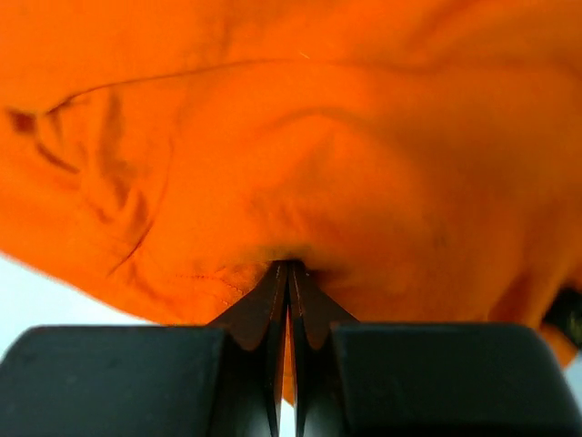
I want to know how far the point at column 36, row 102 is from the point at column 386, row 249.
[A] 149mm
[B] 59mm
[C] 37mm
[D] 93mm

[A]

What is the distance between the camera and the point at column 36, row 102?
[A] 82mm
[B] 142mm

[B]

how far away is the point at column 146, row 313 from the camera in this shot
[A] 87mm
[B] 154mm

[B]

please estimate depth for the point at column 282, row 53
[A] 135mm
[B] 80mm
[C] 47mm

[A]

